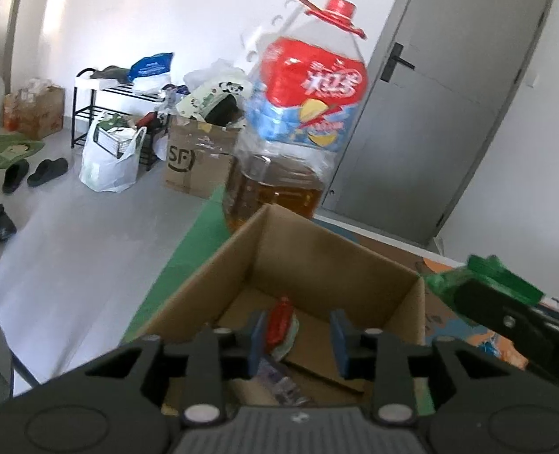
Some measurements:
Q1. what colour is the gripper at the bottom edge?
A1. The gripper is black.

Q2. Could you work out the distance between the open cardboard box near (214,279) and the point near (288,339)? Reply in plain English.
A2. A string stretched from the open cardboard box near (214,279) to the point near (288,339) would measure 3.8 inches.

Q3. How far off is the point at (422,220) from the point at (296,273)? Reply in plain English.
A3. The estimated distance from the point at (422,220) to the point at (296,273) is 78.1 inches.

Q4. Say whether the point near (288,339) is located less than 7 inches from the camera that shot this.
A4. No

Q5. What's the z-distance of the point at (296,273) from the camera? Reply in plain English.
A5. The image puts the point at (296,273) at a depth of 12.3 inches.

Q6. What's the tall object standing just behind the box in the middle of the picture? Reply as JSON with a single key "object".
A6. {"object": "large plastic bottle"}

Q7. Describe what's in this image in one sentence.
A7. A black gripper is over an open cardboard box with a few items inside, with a large bottle of dark liquid behind it and a room with a door and a cluttered rack in the background.

